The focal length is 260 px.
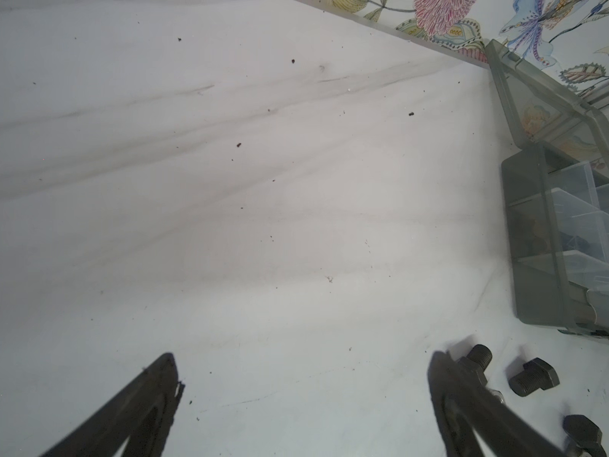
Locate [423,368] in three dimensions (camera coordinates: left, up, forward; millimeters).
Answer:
(-102, -112, 222)

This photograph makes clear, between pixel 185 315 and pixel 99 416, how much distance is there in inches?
4.03

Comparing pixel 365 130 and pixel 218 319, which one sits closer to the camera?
pixel 218 319

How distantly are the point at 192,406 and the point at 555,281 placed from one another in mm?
328

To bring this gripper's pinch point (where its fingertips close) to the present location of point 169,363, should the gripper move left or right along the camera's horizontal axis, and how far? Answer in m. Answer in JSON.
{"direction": "left", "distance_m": 0.047}

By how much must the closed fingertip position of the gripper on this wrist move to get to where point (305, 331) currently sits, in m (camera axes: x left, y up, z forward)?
(-0.001, -0.023, 0.096)

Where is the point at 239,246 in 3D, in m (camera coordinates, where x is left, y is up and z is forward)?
(0.048, -0.012, 0.189)

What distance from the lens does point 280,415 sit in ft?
0.568

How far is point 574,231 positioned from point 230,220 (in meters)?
0.390

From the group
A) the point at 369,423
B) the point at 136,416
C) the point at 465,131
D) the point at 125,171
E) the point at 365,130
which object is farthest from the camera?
the point at 465,131

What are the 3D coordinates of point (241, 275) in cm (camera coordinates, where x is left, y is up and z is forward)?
(4.5, -3.1, 18.5)

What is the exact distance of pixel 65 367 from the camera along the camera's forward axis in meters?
0.140

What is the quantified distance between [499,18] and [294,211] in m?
0.441

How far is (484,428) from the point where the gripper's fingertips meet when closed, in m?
0.055

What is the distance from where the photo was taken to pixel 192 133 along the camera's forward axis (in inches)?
7.71

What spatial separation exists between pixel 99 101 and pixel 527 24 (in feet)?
1.892

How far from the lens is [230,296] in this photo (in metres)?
0.179

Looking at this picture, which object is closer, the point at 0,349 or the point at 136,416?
the point at 136,416

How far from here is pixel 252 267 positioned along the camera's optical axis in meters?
0.189

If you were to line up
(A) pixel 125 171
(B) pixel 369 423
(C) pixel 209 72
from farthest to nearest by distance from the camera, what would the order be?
(C) pixel 209 72 > (B) pixel 369 423 > (A) pixel 125 171

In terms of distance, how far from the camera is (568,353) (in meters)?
0.296

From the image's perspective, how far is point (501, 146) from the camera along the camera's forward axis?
1.137ft

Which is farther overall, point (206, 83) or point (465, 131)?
point (465, 131)

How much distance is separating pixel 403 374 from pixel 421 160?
0.201 metres

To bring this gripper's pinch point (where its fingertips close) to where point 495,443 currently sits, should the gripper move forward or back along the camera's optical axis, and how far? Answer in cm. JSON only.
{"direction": "back", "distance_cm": 3.2}

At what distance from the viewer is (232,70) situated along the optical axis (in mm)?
222

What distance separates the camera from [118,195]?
0.552 feet
